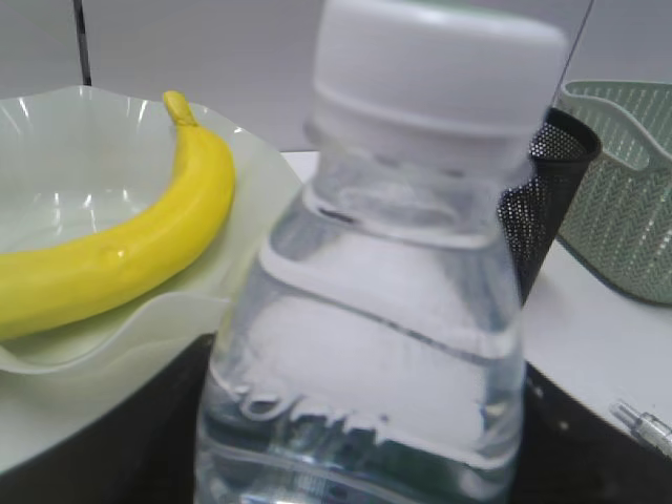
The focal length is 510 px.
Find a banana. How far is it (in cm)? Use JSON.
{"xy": [68, 282], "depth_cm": 21.4}
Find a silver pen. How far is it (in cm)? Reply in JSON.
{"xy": [647, 427], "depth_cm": 22.8}
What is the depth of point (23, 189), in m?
0.292
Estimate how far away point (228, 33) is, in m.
0.349
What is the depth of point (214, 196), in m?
0.268
